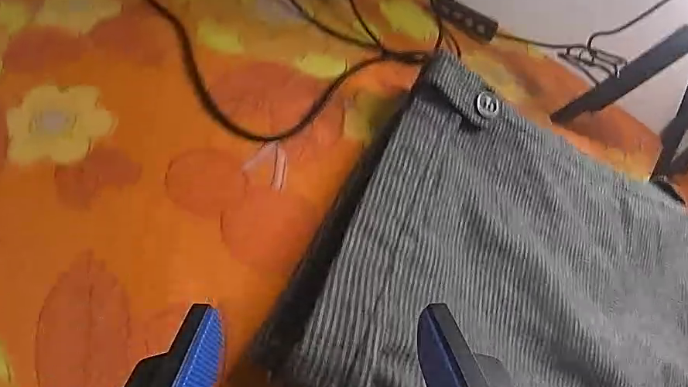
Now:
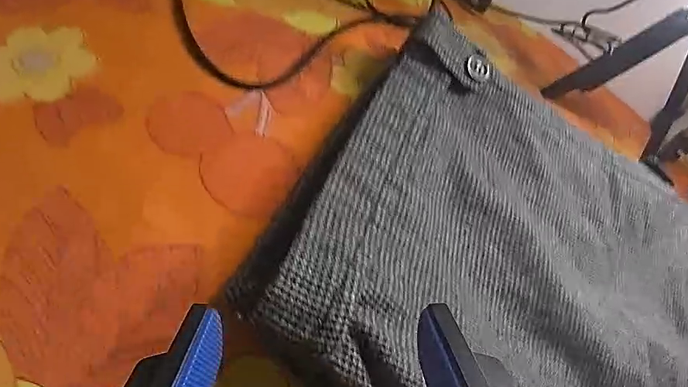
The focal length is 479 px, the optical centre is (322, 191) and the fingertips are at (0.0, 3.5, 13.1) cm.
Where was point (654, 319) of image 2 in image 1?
[668, 339]
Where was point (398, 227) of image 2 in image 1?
[416, 274]
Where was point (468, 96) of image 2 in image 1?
[479, 133]
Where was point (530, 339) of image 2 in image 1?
[546, 372]
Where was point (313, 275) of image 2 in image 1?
[338, 330]
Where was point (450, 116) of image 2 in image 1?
[461, 156]
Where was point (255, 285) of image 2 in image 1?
[281, 341]
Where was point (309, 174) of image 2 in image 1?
[328, 225]
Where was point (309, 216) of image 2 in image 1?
[331, 272]
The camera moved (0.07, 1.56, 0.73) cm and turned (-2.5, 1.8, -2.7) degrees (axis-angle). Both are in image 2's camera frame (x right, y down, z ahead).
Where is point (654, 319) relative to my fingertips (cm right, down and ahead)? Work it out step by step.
Same point in image 1: (668, 339)
Lens distortion: too large to triangulate
Estimated depth ≈ 26.1 cm
Right of the camera ≈ 22.7 cm
Down from the camera ≈ 8.8 cm
Offset = (right, down, depth) - fingertips = (22.7, 8.8, 26.1) - (0.0, 3.5, 13.1) = (22.7, 5.3, 13.0) cm
Between the fingers? no
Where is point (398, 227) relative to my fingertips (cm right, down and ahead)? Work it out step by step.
Same point in image 1: (416, 274)
Lens distortion: too large to triangulate
Estimated depth ≈ 22.7 cm
Right of the camera = (x - centre x) · depth / focal length = (398 - 322) · 22.7 / 479 = 3.6 cm
Down from the camera = (y - centre y) · depth / focal length = (227 - 191) · 22.7 / 479 = 1.7 cm
Offset = (right, down, depth) - fingertips = (3.6, 1.7, 22.7) - (0.0, 3.5, 13.1) = (3.6, -1.8, 9.6) cm
Between the fingers? no
